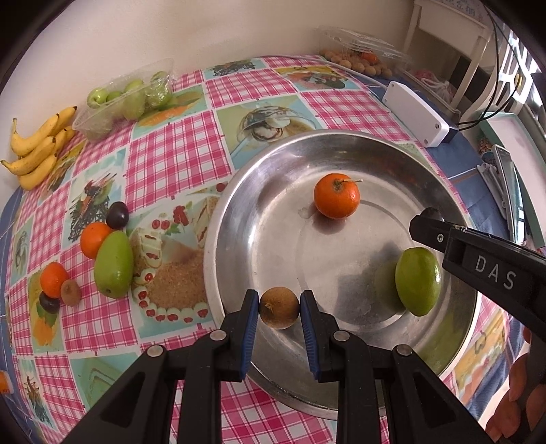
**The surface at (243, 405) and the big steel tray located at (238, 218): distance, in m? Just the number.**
0.14

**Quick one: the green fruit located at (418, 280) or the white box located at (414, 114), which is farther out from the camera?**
white box

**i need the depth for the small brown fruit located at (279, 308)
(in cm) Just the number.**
11

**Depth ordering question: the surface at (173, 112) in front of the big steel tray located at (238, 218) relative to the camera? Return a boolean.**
false

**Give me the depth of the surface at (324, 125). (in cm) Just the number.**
22

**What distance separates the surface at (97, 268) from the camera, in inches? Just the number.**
5

